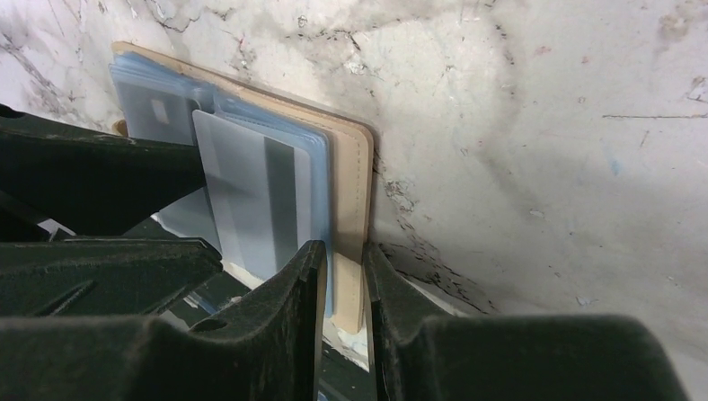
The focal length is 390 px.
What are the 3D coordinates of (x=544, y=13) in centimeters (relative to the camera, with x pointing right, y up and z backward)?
(4.0, 3.9, -8.1)

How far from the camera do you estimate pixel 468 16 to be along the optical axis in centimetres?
9.0

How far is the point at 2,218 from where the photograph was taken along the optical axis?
0.166m

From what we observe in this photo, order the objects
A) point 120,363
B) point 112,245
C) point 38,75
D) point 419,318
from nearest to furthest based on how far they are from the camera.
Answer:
1. point 120,363
2. point 419,318
3. point 112,245
4. point 38,75

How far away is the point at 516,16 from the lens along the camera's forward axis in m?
0.084

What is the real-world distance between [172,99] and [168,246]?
7.8 cm

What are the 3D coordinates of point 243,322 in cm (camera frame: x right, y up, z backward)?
(-2.1, -2.3, -7.3)

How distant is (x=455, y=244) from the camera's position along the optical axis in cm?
12.4

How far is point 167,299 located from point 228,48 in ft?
0.308

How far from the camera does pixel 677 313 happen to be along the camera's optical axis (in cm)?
9.2

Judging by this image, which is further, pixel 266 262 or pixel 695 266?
pixel 266 262

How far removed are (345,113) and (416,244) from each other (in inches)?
1.98

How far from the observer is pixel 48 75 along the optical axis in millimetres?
284

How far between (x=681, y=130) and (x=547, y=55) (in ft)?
0.099

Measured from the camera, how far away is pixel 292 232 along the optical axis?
0.541ft

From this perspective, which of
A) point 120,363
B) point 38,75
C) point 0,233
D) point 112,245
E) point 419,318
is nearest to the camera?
point 120,363

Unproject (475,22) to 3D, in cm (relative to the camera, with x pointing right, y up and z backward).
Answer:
(2.8, 4.2, -9.0)

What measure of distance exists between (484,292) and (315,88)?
87mm

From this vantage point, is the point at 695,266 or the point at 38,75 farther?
the point at 38,75

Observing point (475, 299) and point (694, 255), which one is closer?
point (694, 255)

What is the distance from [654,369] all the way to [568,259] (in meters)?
0.080

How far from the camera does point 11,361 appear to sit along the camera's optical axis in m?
0.032

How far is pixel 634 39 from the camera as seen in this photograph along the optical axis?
74 millimetres
